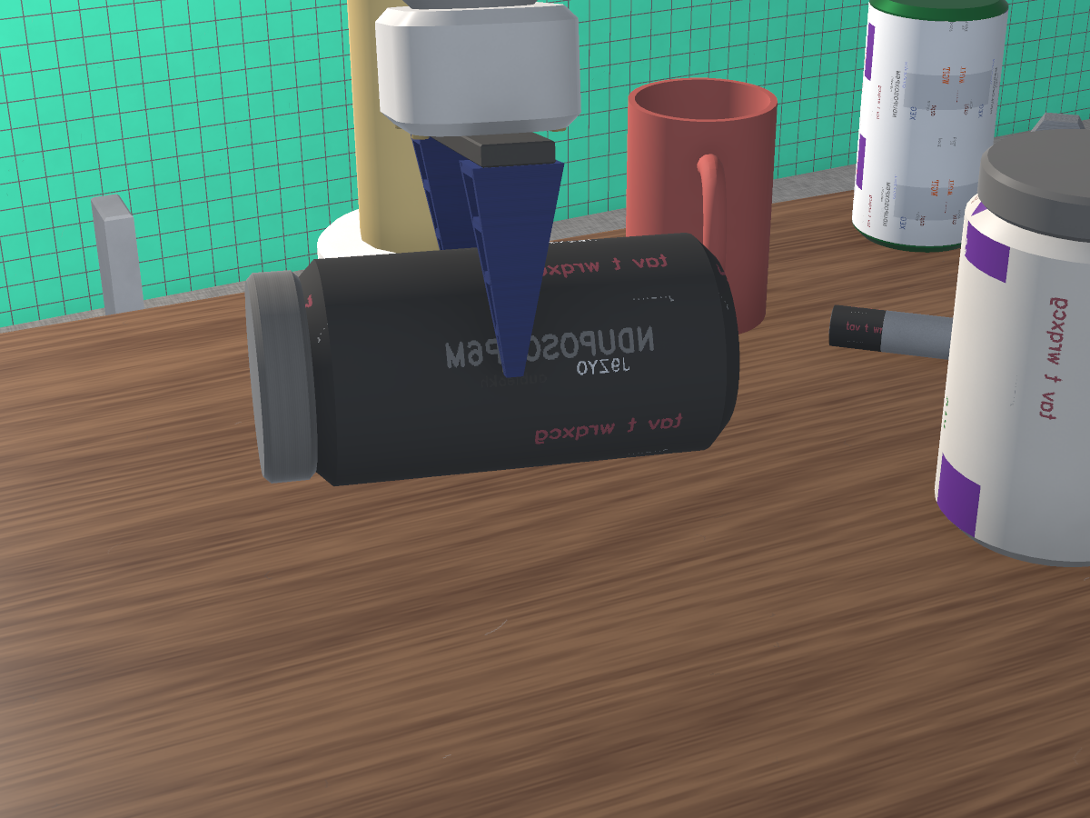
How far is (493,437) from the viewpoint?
19.69 inches

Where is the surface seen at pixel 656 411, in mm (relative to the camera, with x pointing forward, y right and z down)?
(507, 32, 1)

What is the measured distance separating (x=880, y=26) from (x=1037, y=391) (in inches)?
12.27

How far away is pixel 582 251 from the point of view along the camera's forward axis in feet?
1.685

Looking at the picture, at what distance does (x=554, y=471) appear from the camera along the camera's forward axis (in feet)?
2.212

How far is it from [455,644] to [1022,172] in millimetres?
241

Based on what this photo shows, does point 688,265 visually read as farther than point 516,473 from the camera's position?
No

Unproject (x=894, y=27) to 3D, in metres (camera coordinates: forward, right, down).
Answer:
(0.829, 0.165, -0.180)

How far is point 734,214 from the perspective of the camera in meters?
0.758

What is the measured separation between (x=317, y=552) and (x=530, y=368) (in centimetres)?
16.2

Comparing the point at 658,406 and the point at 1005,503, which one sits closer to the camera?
the point at 658,406

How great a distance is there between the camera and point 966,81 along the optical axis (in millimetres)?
831

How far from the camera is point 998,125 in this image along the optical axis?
3.730m

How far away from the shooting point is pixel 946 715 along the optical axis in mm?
535

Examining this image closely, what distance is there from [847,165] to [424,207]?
2.914m

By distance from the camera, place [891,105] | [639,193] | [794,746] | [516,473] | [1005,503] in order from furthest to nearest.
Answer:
[891,105] > [639,193] > [516,473] > [1005,503] > [794,746]

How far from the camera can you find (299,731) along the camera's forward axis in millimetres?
530
